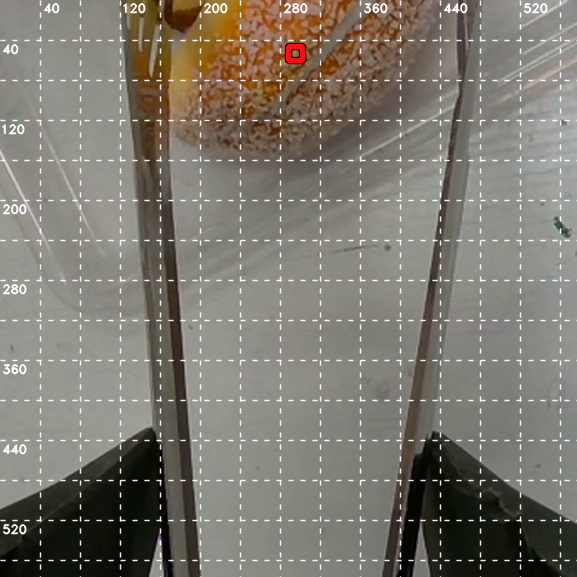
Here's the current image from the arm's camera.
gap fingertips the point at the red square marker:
114mm
